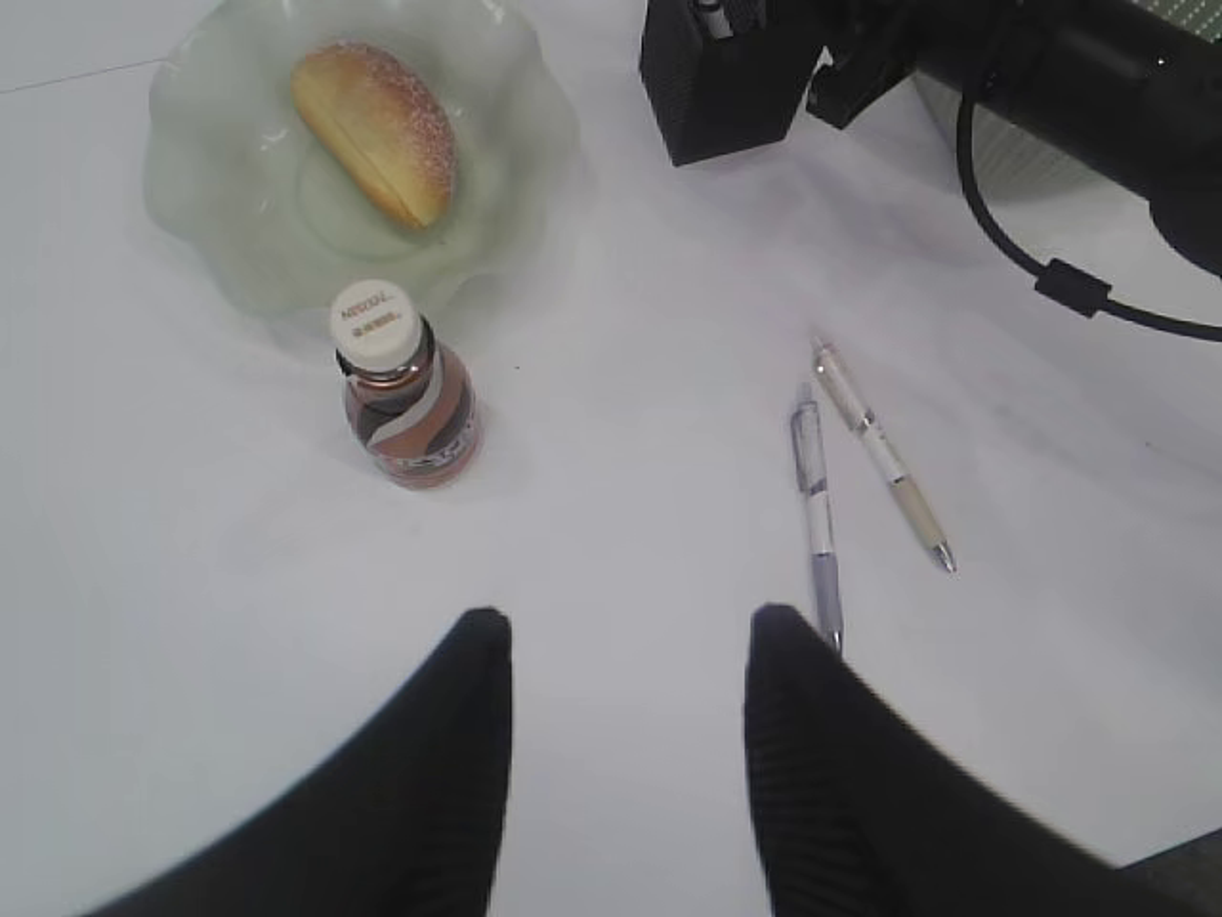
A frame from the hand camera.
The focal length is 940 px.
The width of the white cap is 31 mm.
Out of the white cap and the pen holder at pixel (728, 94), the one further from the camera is the pen holder.
